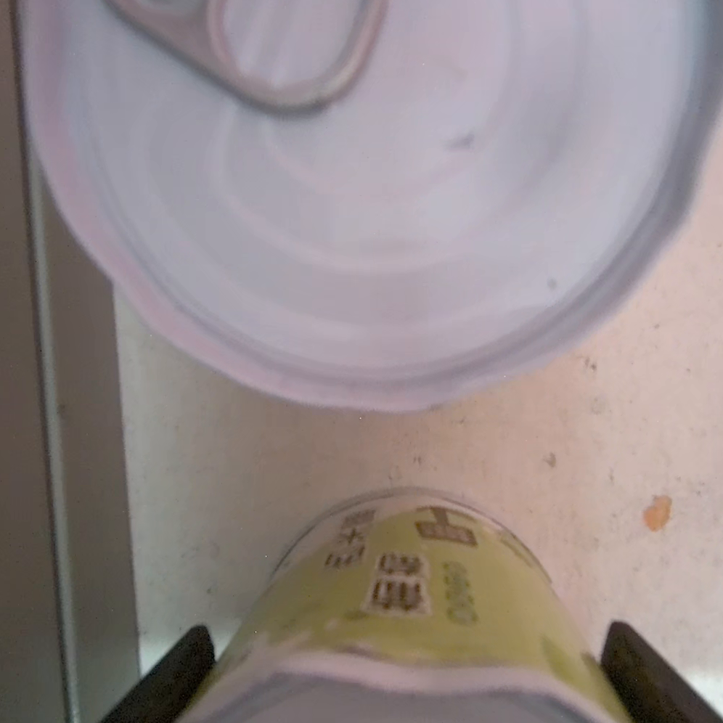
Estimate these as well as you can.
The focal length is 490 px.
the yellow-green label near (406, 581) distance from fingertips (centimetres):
2.6
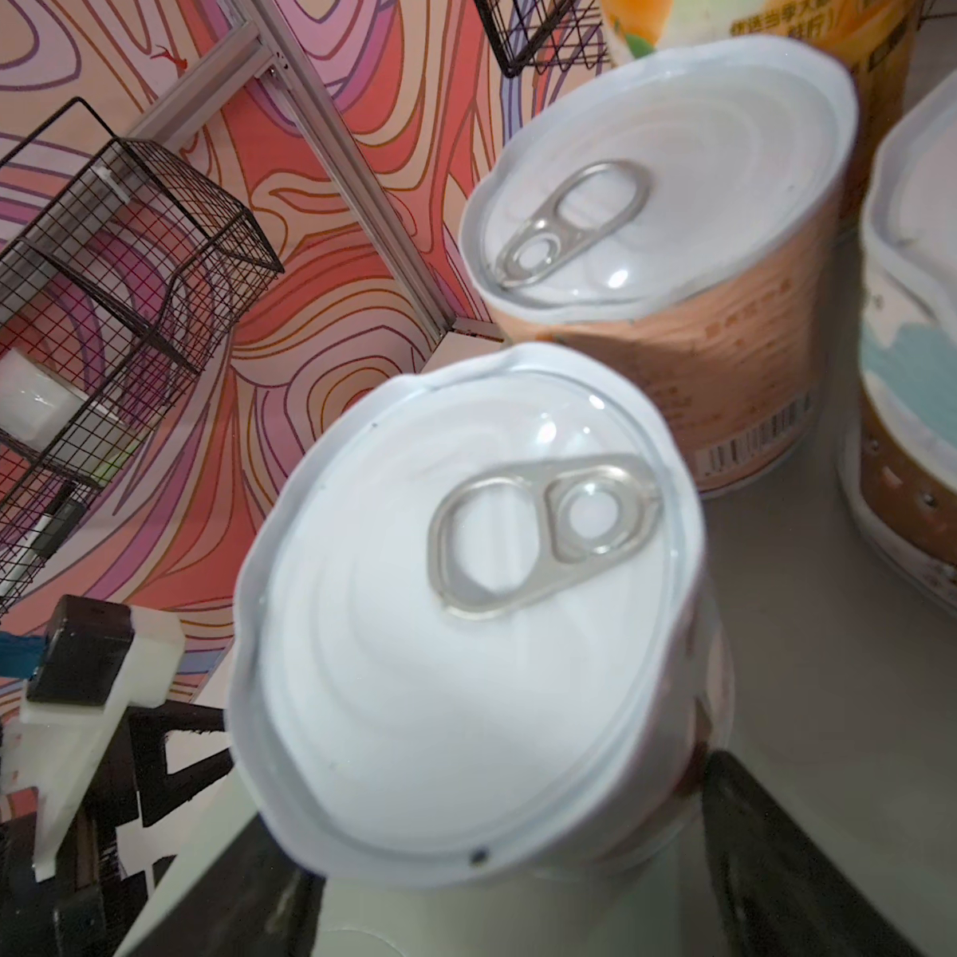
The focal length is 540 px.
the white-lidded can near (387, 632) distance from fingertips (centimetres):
4.0
